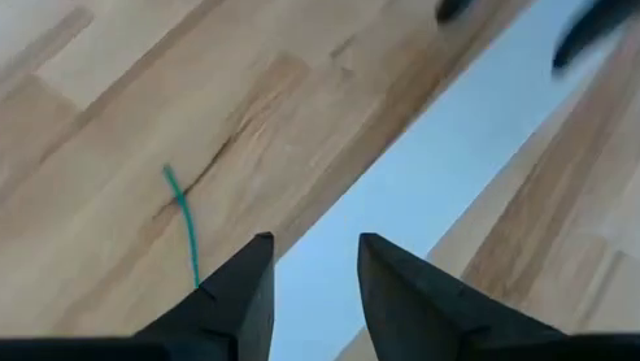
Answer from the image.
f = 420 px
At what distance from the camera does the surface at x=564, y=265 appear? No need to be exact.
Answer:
approximately 23 cm
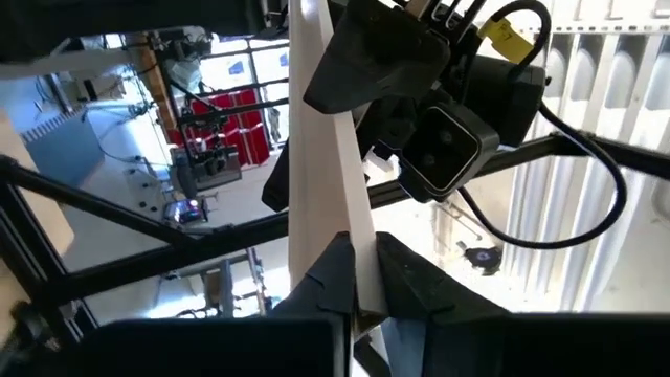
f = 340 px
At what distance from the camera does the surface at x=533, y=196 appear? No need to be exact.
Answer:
approximately 169 cm
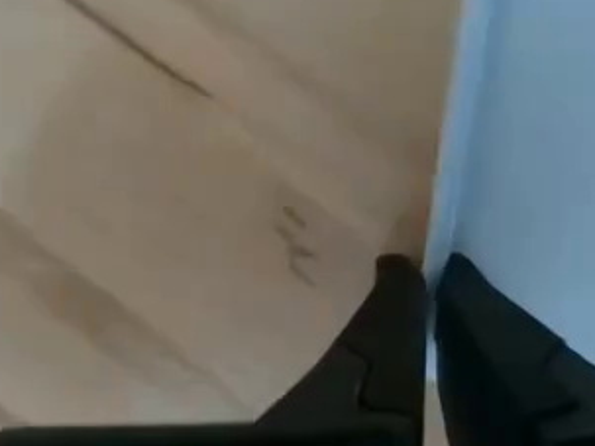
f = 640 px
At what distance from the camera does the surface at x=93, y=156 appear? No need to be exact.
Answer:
approximately 12 cm
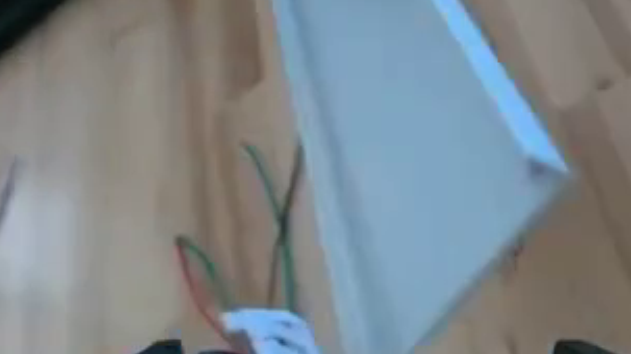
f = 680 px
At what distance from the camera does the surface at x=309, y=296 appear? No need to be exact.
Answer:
approximately 31 cm
